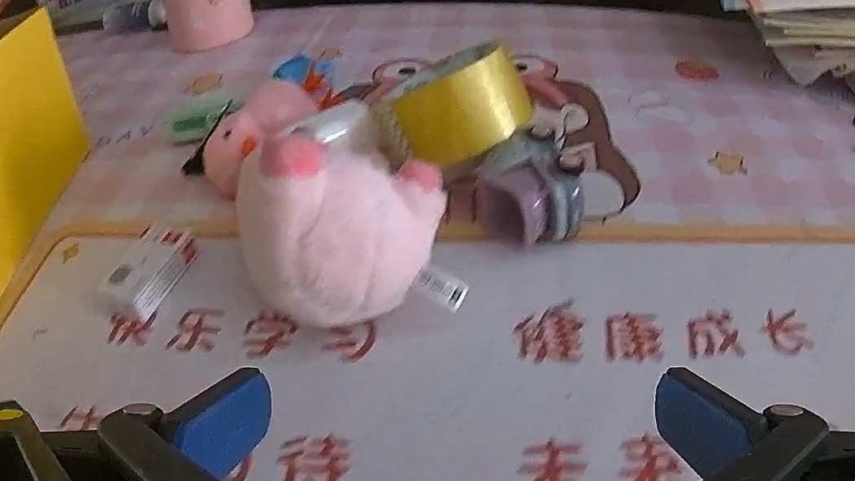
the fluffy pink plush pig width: 8.0 centimetres
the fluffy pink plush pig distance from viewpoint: 22.2 centimetres
